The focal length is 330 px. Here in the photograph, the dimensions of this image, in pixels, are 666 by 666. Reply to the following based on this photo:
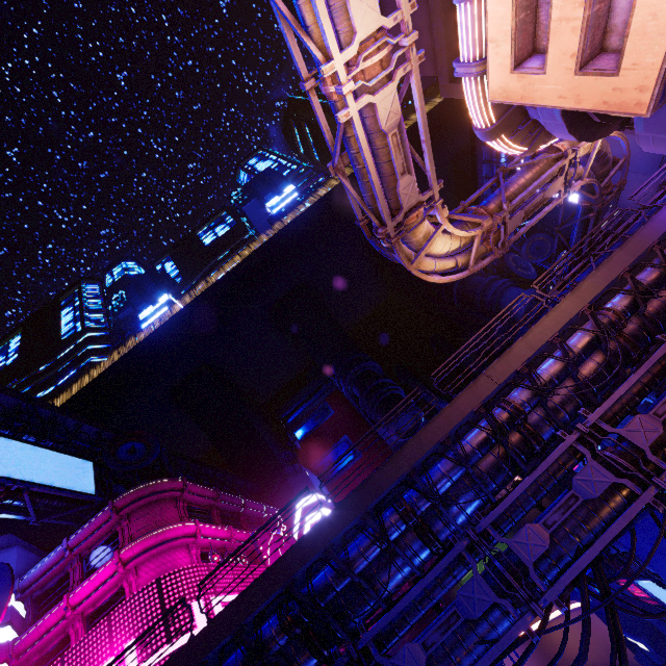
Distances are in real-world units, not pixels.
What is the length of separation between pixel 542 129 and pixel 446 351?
180 ft

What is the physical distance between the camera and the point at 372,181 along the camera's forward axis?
10281 mm

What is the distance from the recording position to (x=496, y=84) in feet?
24.8

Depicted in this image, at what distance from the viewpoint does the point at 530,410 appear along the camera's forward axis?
37.3ft

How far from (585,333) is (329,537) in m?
11.1

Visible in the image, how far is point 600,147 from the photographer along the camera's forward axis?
1720 centimetres

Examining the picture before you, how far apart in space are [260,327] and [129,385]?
1030 inches

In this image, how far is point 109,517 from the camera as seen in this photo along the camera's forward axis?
29047mm

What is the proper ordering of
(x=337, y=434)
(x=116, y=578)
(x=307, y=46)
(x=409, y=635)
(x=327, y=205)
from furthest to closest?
1. (x=327, y=205)
2. (x=337, y=434)
3. (x=409, y=635)
4. (x=116, y=578)
5. (x=307, y=46)

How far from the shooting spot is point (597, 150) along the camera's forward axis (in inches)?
678

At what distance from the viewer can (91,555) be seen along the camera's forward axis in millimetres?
28719

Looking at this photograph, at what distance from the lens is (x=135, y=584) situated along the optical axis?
25281 millimetres

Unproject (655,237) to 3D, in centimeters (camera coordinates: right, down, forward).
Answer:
(1127, -333, 1165)

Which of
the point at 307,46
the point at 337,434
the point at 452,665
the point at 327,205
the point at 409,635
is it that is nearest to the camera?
the point at 307,46

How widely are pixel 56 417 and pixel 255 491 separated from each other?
36.6 m

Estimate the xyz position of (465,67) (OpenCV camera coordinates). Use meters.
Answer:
(3.50, -7.01, 8.77)

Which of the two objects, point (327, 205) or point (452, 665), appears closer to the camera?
point (452, 665)

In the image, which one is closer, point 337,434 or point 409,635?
point 409,635

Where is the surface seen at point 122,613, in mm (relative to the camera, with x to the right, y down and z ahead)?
(-14159, 18844, 22375)

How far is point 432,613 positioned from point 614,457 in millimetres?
30409

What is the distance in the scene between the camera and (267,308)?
65.9m

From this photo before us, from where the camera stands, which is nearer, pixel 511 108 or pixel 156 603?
pixel 511 108

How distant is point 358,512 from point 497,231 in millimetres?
14436
